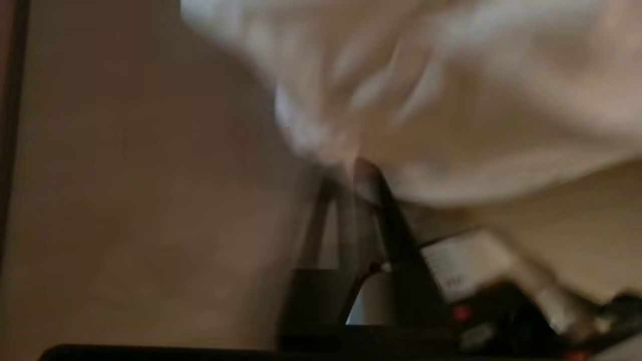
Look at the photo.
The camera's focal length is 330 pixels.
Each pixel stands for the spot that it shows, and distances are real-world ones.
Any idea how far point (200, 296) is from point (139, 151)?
413 millimeters

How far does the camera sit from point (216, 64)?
984 millimeters

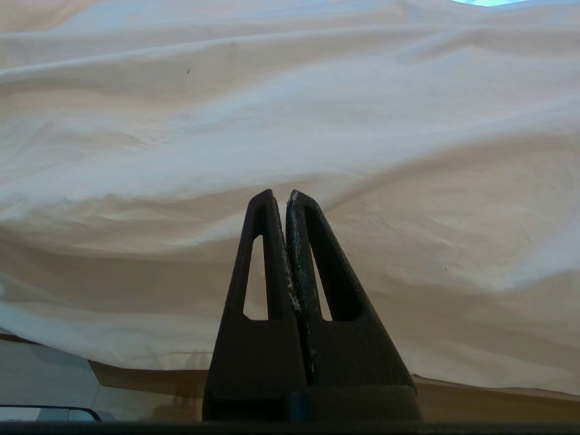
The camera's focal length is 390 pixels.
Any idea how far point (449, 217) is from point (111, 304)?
386 millimeters

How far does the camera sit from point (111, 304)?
456 millimeters

